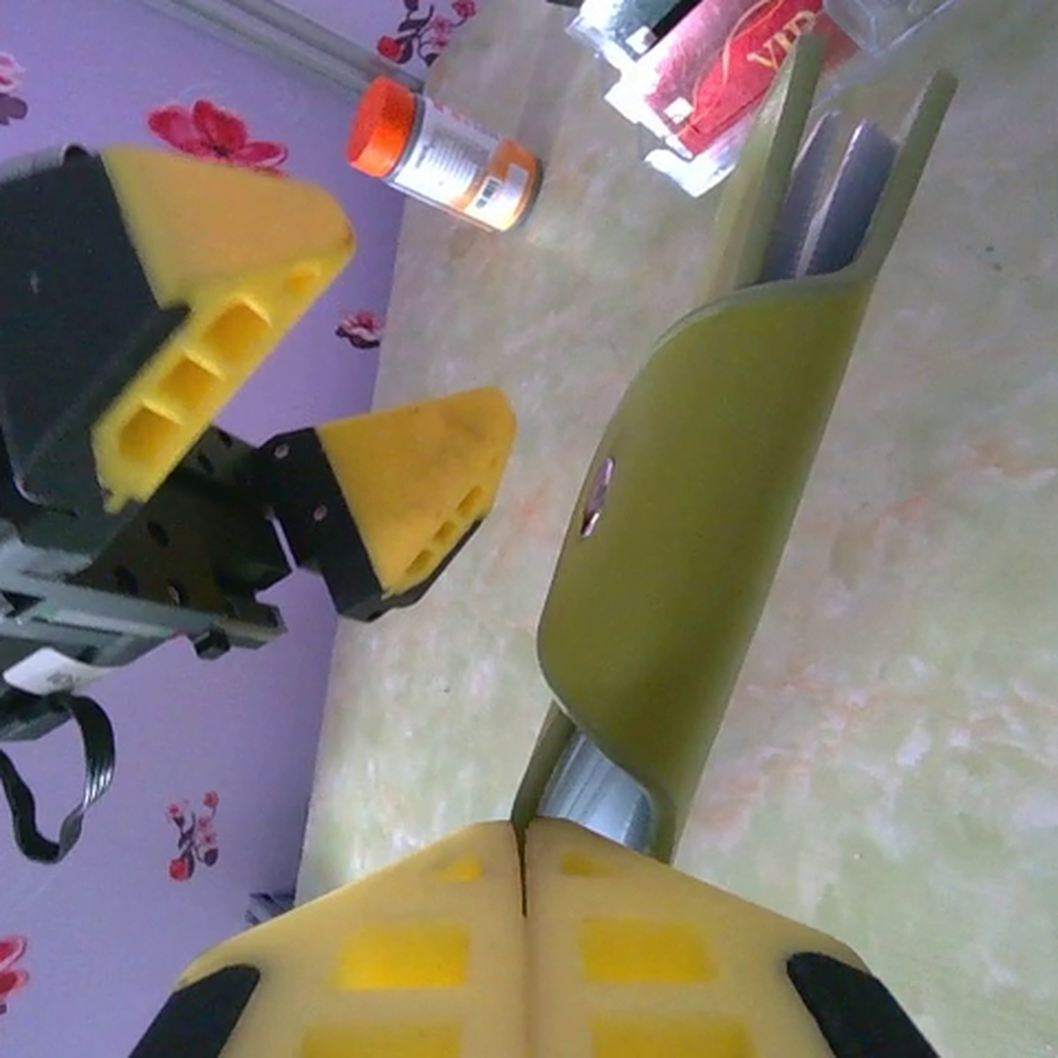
[request] open gripper how much for the orange bottle at (428, 153)?
[reply] About 5.1 centimeters
[request] Tell me how far into the scene the orange bottle at (428, 153) sits, measured from the camera.
[reply] About 48.9 centimeters
[request] The orange bottle at (428, 153): how long?
[reply] About 11.3 centimeters
